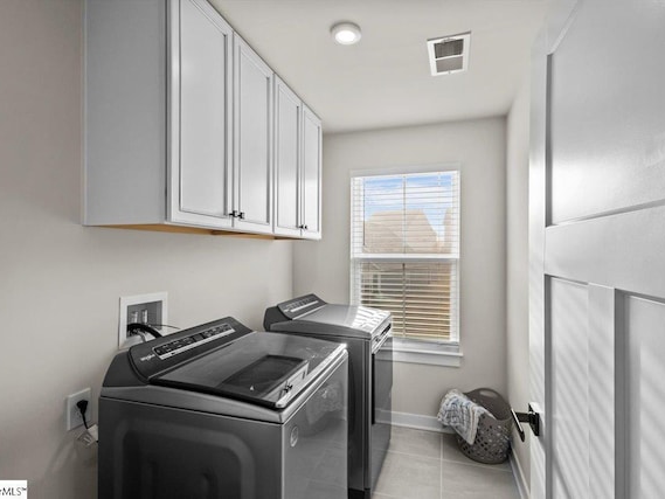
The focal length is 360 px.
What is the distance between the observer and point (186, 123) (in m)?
1.35

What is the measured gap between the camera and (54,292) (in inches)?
49.1

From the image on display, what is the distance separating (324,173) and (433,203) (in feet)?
3.20

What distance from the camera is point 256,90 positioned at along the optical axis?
186 centimetres

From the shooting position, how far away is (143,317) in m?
1.61

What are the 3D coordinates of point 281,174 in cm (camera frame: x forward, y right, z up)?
(211, -29, 43)

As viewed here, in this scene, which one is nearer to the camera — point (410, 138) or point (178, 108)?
point (178, 108)

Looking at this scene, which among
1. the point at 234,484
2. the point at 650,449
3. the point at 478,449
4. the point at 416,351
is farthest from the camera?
the point at 416,351

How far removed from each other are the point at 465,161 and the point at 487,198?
13.0 inches

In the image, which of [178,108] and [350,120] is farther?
[350,120]

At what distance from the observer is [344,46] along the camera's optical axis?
5.86ft

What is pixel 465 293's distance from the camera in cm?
280

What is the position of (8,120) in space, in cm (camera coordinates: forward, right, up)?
(113, -97, 39)

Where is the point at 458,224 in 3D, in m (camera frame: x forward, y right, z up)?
(2.83, 0.99, 0.19)

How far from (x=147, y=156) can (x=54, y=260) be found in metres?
0.46

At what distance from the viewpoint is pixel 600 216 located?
1.92 feet

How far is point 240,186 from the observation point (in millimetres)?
1706

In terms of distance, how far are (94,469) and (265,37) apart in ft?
6.35

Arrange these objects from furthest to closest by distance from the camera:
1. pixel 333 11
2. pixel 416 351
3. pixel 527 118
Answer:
1. pixel 416 351
2. pixel 527 118
3. pixel 333 11

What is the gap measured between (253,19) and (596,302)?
1682 mm

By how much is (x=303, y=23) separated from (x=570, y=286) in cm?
153

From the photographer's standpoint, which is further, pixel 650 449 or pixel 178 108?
pixel 178 108

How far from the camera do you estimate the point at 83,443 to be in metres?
1.31
